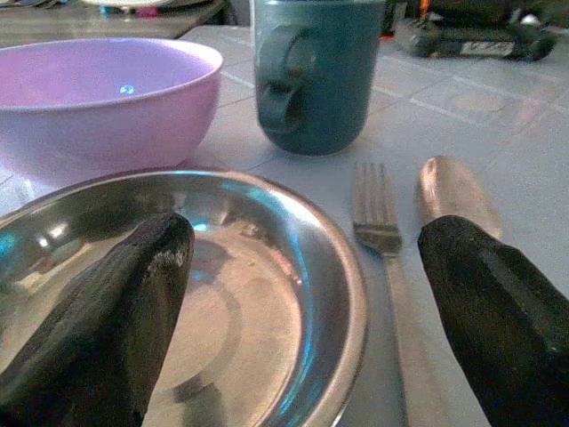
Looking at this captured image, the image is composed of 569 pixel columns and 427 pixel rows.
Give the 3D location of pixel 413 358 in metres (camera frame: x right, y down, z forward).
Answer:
(0.045, 0.052, 0.125)

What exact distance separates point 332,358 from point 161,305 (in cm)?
5.5

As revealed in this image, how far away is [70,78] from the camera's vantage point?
0.23 metres

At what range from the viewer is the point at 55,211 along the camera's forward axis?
0.15m

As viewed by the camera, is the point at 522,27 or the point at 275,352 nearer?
the point at 275,352

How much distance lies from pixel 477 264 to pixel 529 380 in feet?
0.07

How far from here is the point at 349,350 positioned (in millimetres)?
101

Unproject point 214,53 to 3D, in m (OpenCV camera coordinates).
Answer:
(-0.046, -0.104, 0.239)

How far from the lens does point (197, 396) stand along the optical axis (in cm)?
11.5

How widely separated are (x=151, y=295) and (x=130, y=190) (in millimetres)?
109

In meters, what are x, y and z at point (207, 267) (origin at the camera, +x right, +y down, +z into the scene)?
(-0.033, 0.025, 0.156)

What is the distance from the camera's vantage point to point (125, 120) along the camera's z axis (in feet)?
0.51

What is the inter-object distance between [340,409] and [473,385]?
0.03m

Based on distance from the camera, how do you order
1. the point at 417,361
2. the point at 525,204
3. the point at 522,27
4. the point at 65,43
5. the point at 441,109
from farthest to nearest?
the point at 522,27 > the point at 441,109 > the point at 65,43 > the point at 525,204 > the point at 417,361

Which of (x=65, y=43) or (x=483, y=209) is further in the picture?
(x=65, y=43)

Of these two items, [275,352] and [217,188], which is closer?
[275,352]

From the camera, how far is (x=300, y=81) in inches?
7.86

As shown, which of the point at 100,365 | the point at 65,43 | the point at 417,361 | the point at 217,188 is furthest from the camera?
the point at 65,43

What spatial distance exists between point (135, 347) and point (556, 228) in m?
0.21

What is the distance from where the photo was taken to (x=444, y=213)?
0.577ft

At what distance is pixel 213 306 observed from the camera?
0.464 ft

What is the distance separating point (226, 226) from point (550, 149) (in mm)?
255

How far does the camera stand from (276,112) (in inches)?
8.04
